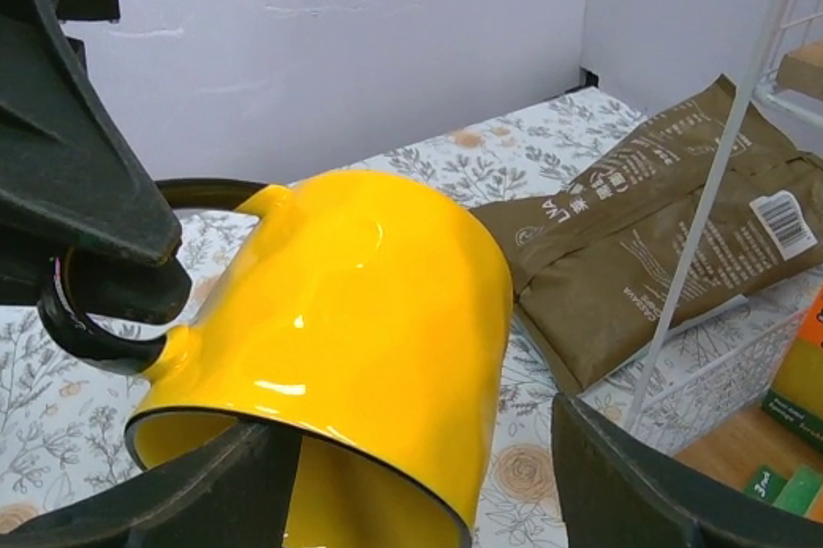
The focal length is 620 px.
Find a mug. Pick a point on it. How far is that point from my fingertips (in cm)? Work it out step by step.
Where the fingertips would meet: at (423, 408), depth ≈ 14.9 cm
Mug: at (353, 325), depth ≈ 13.6 cm
Forward = object depth − fingertip depth = 13.6 − 14.9 = -1.3 cm
Right of the fingertips ≈ -1.5 cm
Down from the fingertips ≈ -2.0 cm
Total distance = √(forward² + right² + down²) = √((-1.3)² + (-1.5)² + (-2.0)²) = 2.8 cm
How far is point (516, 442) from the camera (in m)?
0.381
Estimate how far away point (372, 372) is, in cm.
13.1
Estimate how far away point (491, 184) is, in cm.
58.3
